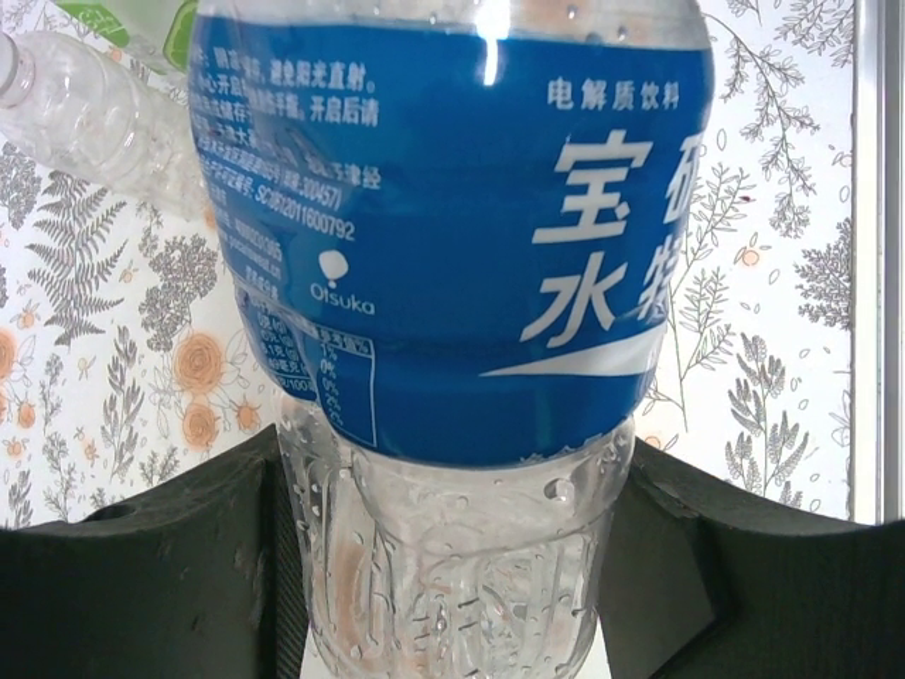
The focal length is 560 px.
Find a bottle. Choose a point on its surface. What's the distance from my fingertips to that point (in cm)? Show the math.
Where the fingertips would meet: at (451, 410), depth ≈ 14.9 cm
Bottle: at (77, 112), depth ≈ 27.3 cm
Ahead = object depth - fingertip depth = 27.3 - 14.9 = 12.4 cm
Right of the fingertips ≈ -18.6 cm
Down from the fingertips ≈ -13.2 cm
Distance = sqrt(ahead^2 + right^2 + down^2) = sqrt(12.4^2 + (-18.6)^2 + (-13.2)^2) = 26.0 cm
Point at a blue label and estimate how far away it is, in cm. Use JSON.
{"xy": [454, 211], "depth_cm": 5.4}
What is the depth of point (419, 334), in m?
0.061
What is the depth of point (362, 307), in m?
0.061
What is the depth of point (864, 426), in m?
0.259
